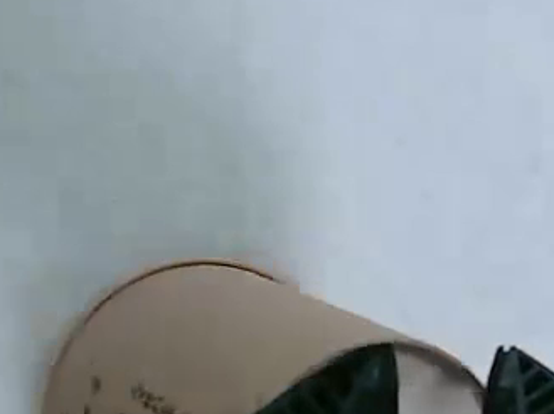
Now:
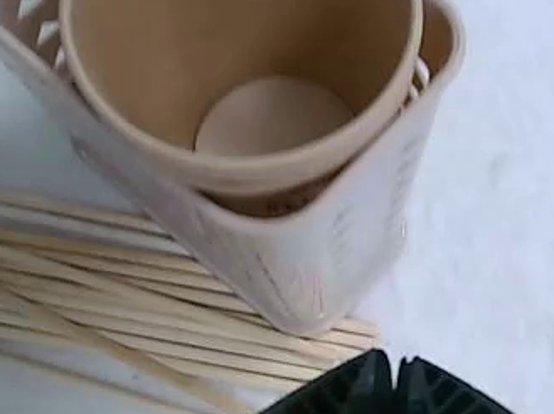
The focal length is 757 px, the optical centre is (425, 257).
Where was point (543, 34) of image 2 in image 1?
out of view
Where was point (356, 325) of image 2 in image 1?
out of view
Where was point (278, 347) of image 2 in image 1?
out of view
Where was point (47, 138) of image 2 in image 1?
out of view
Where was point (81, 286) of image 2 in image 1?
out of view
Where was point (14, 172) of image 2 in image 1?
out of view
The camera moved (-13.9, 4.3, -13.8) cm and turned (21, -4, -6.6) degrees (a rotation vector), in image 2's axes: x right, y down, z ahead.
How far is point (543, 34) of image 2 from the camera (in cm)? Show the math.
Match in image 1: out of view, so can't triangulate
Estimated depth ≈ 34.8 cm
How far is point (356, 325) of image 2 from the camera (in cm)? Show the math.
Match in image 1: out of view, so can't triangulate
Estimated depth ≈ 31.7 cm
